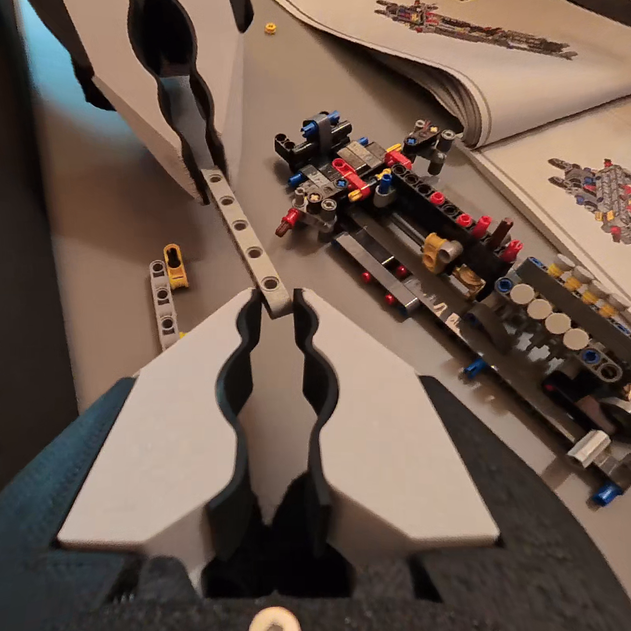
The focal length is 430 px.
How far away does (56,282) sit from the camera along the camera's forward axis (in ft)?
0.620

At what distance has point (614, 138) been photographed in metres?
0.289

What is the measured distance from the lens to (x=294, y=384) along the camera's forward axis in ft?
0.602

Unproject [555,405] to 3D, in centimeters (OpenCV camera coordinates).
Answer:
(9.6, 3.8, 18.3)

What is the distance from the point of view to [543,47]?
328 millimetres

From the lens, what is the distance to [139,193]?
0.234 m

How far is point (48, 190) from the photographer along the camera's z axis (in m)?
0.229

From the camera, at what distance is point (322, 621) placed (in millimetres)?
49

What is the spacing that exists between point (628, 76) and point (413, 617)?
1.208ft

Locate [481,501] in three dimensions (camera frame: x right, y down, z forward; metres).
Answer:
(0.026, 0.030, 0.070)

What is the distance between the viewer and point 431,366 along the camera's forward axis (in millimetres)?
195

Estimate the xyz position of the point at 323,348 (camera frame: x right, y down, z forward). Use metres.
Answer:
(0.001, 0.008, 0.104)

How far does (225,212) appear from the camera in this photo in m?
0.171
